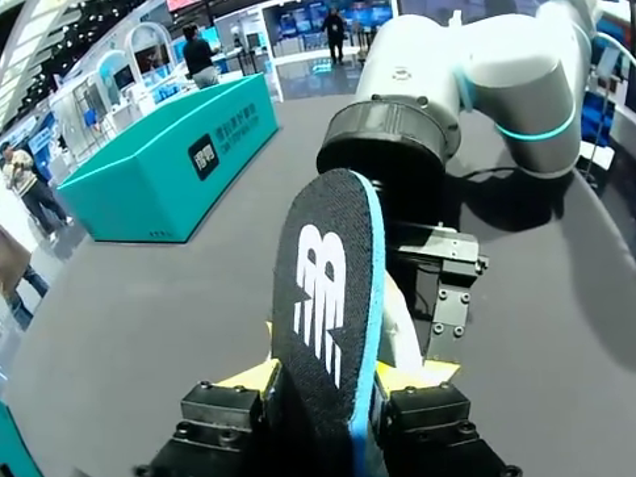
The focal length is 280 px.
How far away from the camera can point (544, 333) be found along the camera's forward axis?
16.6 centimetres

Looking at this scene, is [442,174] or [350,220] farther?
[442,174]

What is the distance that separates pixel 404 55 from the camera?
19.1cm

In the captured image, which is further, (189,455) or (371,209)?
(371,209)

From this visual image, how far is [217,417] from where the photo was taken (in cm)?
6.9

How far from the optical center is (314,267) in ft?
0.354

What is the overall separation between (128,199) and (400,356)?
1.210ft

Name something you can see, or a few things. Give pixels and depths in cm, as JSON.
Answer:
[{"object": "white logo", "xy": [327, 301], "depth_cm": 9.7}]

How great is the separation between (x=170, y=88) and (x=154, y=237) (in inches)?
210.61

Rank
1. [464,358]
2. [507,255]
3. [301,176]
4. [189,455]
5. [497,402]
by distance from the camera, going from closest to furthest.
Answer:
[189,455]
[497,402]
[464,358]
[507,255]
[301,176]

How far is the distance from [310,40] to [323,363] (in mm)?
6577

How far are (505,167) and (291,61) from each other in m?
6.053

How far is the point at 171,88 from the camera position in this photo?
413.3 cm

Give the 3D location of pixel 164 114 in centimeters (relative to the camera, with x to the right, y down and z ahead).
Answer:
(-39.2, -32.0, 58.3)

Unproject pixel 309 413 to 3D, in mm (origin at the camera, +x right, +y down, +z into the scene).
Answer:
(-4, 65, 89)

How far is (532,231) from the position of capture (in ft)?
0.811

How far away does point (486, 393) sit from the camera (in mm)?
150

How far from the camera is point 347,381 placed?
0.080 m
